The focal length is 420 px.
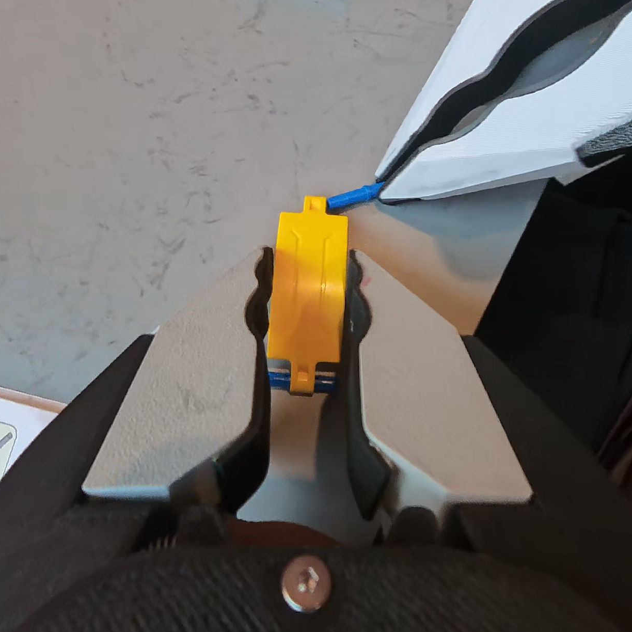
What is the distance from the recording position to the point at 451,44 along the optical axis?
128mm

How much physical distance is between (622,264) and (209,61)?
0.253 metres

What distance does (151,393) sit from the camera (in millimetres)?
80

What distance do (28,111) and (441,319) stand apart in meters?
0.181

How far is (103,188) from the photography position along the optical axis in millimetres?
158

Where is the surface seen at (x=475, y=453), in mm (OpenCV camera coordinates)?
(26, 23, 71)

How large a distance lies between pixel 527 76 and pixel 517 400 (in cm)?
11.7

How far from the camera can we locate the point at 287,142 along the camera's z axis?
6.42 inches

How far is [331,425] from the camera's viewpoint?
0.143m

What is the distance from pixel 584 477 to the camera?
0.068m

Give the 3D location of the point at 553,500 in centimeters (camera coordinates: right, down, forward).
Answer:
(3.5, 2.7, 6.5)

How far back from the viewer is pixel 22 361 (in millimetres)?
144

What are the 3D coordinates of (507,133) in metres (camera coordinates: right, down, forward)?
(0.054, -0.052, 0.116)

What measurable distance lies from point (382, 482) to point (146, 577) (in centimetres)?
3.8

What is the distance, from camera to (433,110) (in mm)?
131

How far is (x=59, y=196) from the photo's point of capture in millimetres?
156
